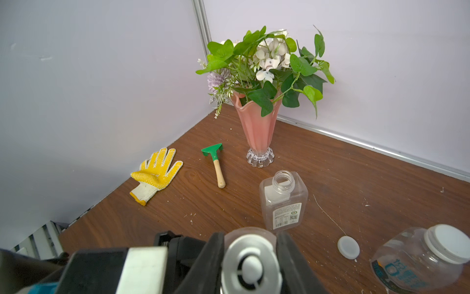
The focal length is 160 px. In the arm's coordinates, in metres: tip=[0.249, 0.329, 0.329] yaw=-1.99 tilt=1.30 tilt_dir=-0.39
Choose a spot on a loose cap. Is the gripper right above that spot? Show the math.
Loose cap: pixel (348, 247)
Going straight down, the gripper lands at: (244, 242)
Offset right in the picture ≈ 0.196 m
Offset up in the picture ≈ 0.094 m (as if seen from straight overhead; perspective puts the point's pixel below the landing spot)
Picture right, in the arm's axes = (cos(yaw), sin(yaw)) = (cos(-1.99), sin(-1.99)) = (-0.407, -0.913)
Picture up, in the arm's axes = (-sin(yaw), cos(yaw)) = (0.913, -0.407)
Move = offset right · picture right + offset up · picture up = 0.196 · (-0.407, -0.913) + 0.094 · (0.913, -0.407) = (0.006, -0.217) m
New position = tip + move = (0.249, 0.329) + (0.006, -0.217) = (0.255, 0.112) m
Length of the move = √(0.006² + (-0.217)²) = 0.217 m
Lined up (within 0.02 m)? 0.217 ≥ 0.02, so no
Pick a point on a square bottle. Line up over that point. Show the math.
Square bottle: pixel (282, 203)
Going straight down, the gripper lands at: (244, 242)
Offset right in the picture ≈ 0.054 m
Offset up in the picture ≈ 0.134 m
Picture right, in the arm's axes = (cos(yaw), sin(yaw)) = (cos(-1.99), sin(-1.99)) = (-0.407, -0.913)
Picture up, in the arm's axes = (-sin(yaw), cos(yaw)) = (0.913, -0.407)
Move = offset right · picture right + offset up · picture up = 0.054 · (-0.407, -0.913) + 0.134 · (0.913, -0.407) = (0.100, -0.104) m
New position = tip + move = (0.249, 0.329) + (0.100, -0.104) = (0.349, 0.225) m
Length of the move = √(0.100² + (-0.104)²) = 0.144 m
Lined up before the move (within 0.02 m)? 0.144 ≥ 0.02, so no
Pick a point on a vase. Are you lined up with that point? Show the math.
Vase: pixel (256, 132)
Going straight down, the gripper lands at: (244, 242)
Offset right in the picture ≈ 0.017 m
Offset up in the picture ≈ 0.331 m
Picture right, in the arm's axes = (cos(yaw), sin(yaw)) = (cos(-1.99), sin(-1.99)) = (-0.407, -0.913)
Picture up, in the arm's axes = (-sin(yaw), cos(yaw)) = (0.913, -0.407)
Move = offset right · picture right + offset up · picture up = 0.017 · (-0.407, -0.913) + 0.331 · (0.913, -0.407) = (0.295, -0.150) m
New position = tip + move = (0.249, 0.329) + (0.295, -0.150) = (0.544, 0.179) m
Length of the move = √(0.295² + (-0.150)²) = 0.331 m
Lined up (within 0.02 m)? 0.331 ≥ 0.02, so no
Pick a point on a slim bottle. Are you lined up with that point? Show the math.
Slim bottle: pixel (419, 259)
Going straight down, the gripper lands at: (244, 242)
Offset right in the picture ≈ 0.239 m
Offset up in the picture ≈ 0.041 m (as if seen from straight overhead; perspective puts the point's pixel below the landing spot)
Picture right, in the arm's axes = (cos(yaw), sin(yaw)) = (cos(-1.99), sin(-1.99)) = (-0.407, -0.913)
Picture up, in the arm's axes = (-sin(yaw), cos(yaw)) = (0.913, -0.407)
Move = offset right · picture right + offset up · picture up = 0.239 · (-0.407, -0.913) + 0.041 · (0.913, -0.407) = (-0.060, -0.235) m
New position = tip + move = (0.249, 0.329) + (-0.060, -0.235) = (0.189, 0.094) m
Length of the move = √((-0.060)² + (-0.235)²) = 0.243 m
Lined up (within 0.02 m)? 0.243 ≥ 0.02, so no
